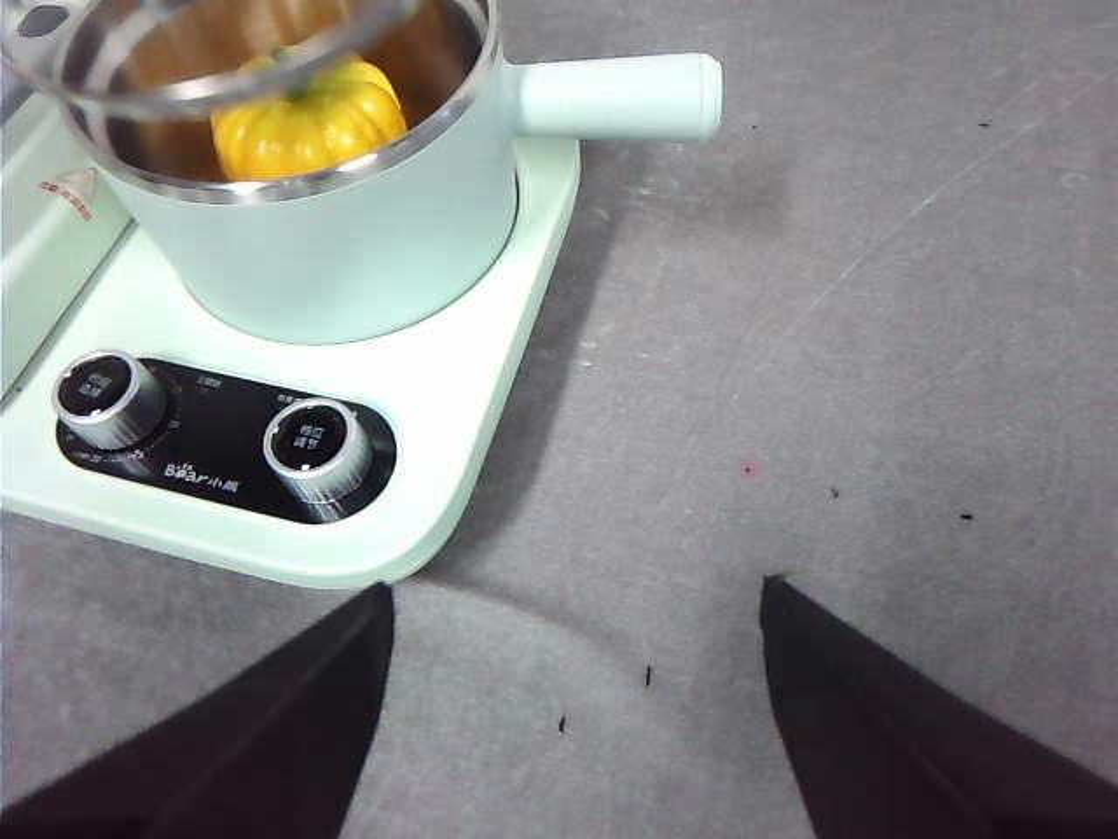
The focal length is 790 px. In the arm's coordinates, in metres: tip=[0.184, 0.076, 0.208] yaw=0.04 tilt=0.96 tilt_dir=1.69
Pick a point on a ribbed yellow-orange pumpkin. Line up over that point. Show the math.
Ribbed yellow-orange pumpkin: pixel (306, 119)
Where the gripper would land: (631, 799)
Error right in the image: about -0.115 m
Error up in the image: about 0.229 m
Image right, in the arm's axes = (cos(yaw), sin(yaw)) = (cos(0.04), sin(0.04)) = (0.999, 0.040)
Image up, in the arm's axes = (-sin(yaw), cos(yaw)) = (-0.040, 0.999)
Move = error right * image right + error up * image up = -0.115 * (0.999, 0.040) + 0.229 * (-0.040, 0.999) = (-0.124, 0.224) m
Goal = tip + move = (0.184, 0.076) + (-0.124, 0.224) = (0.060, 0.300) m
Distance to move = sqrt((-0.124)^2 + 0.224^2) = 0.256 m
Lined up already (within 0.02 m)? 0.256 >= 0.02, so no
